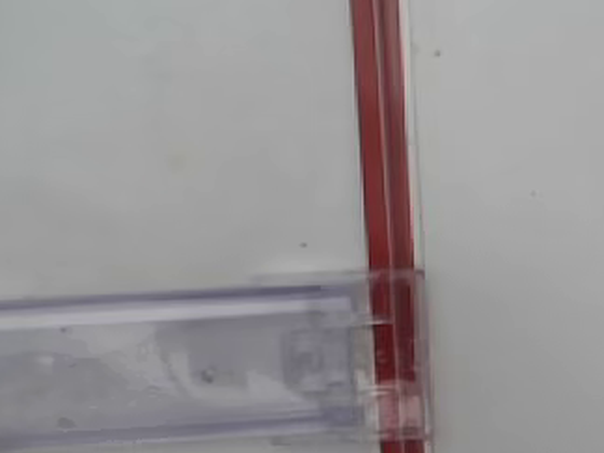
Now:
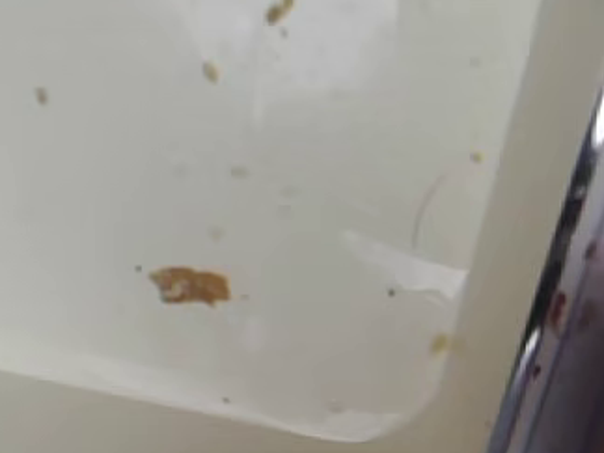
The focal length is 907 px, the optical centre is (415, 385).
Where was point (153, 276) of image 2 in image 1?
out of view
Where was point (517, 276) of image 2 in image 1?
out of view
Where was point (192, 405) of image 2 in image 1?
out of view
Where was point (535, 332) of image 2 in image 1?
out of view
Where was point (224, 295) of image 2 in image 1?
out of view
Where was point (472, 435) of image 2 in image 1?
out of view
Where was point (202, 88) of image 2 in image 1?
out of view
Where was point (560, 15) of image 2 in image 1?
out of view
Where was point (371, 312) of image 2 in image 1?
out of view
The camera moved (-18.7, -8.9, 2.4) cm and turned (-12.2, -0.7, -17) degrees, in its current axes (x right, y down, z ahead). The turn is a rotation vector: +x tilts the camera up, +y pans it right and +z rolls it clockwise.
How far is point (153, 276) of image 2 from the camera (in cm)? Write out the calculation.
In image 1: out of view, so can't triangulate
Estimated depth ≈ 16.1 cm
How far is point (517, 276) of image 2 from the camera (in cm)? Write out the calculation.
In image 1: out of view, so can't triangulate
Estimated depth ≈ 15.6 cm
